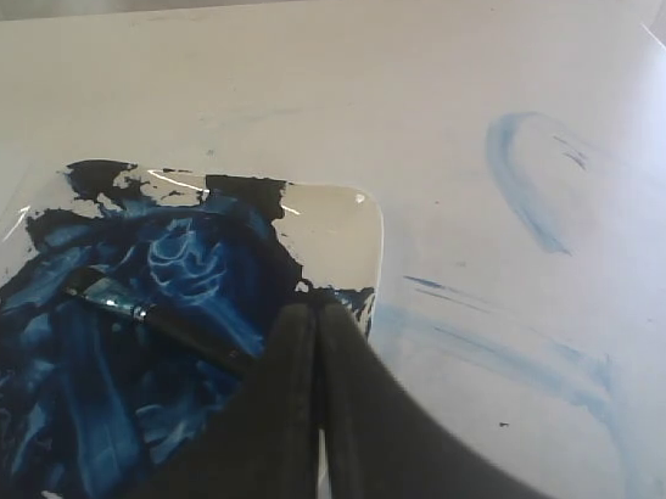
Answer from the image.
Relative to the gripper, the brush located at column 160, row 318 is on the left.
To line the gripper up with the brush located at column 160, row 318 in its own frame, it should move 0.075 m to the left and 0.097 m down.
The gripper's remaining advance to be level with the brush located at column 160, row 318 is 0.170 m.
